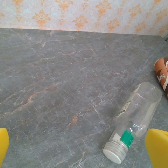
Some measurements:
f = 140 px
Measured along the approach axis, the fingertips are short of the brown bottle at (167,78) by 32 cm.
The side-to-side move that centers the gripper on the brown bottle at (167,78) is 28 cm to the right.
